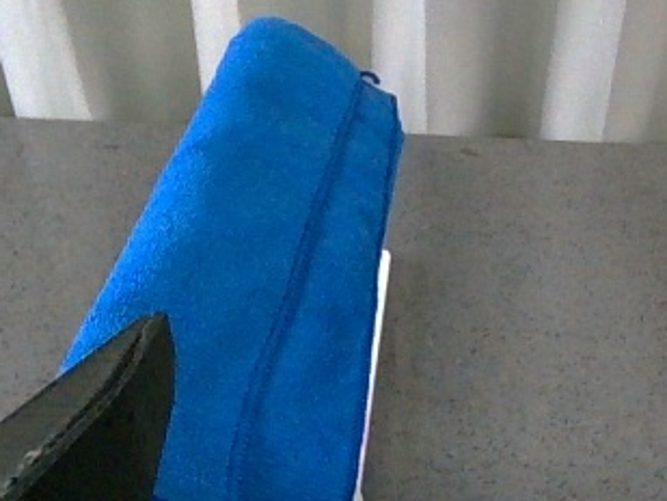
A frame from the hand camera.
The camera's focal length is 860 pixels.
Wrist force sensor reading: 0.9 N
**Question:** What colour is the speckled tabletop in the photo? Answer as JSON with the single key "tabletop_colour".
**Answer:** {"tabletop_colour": "grey"}

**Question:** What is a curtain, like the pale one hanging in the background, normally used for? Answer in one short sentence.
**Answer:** It is used to block light or give privacy.

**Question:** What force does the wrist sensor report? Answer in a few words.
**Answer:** 0.9 N

**Question:** Taking the towel at (255, 312) as the reference, how far behind it is the point at (63, 242) in depth? Give it in cm.
**Answer:** 26.6 centimetres

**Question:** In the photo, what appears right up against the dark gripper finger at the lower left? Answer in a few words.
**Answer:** A blue cloth

